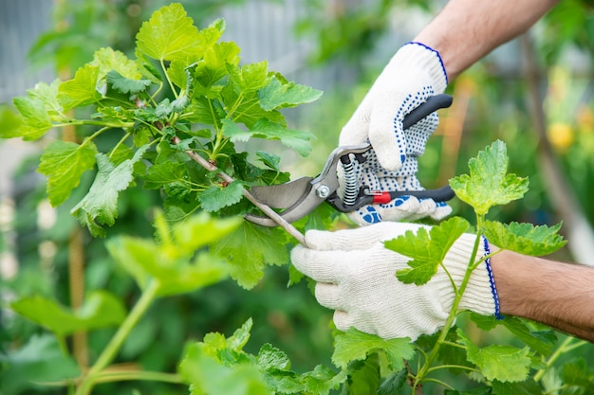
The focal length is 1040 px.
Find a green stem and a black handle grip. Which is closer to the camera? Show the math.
Green stem: at (453, 309), depth ≈ 85.9 cm
Black handle grip: at (426, 194), depth ≈ 101.8 cm
Compare the depths: 85.9 < 101.8
Closer: green stem
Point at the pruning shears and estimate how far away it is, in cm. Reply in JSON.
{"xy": [328, 181], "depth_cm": 95.4}
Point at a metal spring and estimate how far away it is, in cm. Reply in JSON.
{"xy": [349, 182], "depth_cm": 96.1}
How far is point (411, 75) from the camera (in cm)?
101.3
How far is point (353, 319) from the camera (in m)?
0.928
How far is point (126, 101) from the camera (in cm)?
89.3
